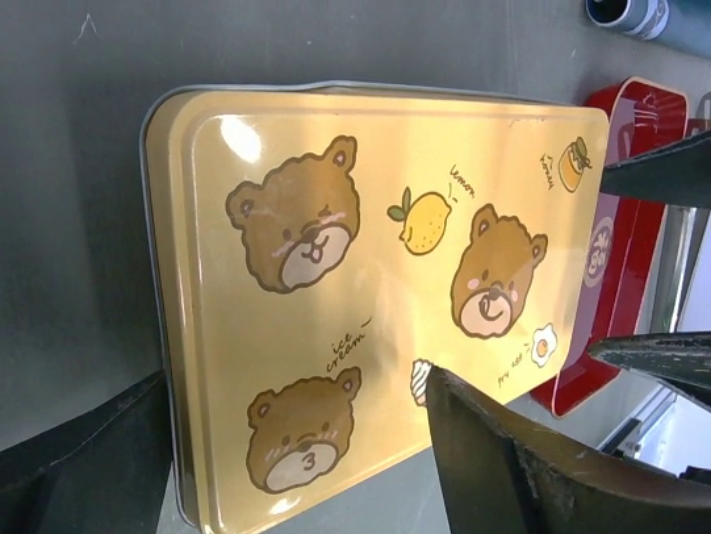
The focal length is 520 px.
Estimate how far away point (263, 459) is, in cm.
13.5
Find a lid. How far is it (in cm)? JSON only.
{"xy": [348, 240], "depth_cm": 13.3}
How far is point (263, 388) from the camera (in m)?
0.13
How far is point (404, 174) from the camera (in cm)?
13.9
